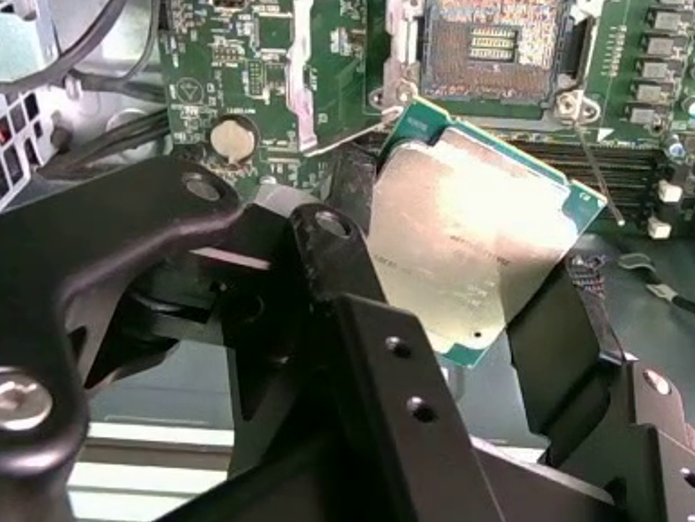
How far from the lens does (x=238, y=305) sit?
0.113m

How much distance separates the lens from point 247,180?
0.351 meters

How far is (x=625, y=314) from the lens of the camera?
305mm

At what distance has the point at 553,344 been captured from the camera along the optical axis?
5.35 inches

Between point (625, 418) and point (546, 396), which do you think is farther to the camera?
point (546, 396)

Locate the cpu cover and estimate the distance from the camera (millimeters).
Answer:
(324,67), 314 millimeters

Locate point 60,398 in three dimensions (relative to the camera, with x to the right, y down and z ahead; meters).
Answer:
(-0.027, 0.013, 0.069)

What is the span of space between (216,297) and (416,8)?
215 millimetres

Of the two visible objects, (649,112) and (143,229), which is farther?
(649,112)

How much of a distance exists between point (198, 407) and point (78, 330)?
0.527 ft

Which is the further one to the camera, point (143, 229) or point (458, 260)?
point (458, 260)

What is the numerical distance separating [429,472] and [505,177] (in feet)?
0.261

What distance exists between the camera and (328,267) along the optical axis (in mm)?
103

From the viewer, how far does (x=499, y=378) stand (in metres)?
0.265

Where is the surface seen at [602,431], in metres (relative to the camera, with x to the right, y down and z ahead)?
(0.040, 0.027, 0.108)

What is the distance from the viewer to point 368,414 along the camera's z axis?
0.254 ft

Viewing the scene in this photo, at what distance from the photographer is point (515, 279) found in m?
0.145

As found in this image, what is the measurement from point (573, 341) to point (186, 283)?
0.071m
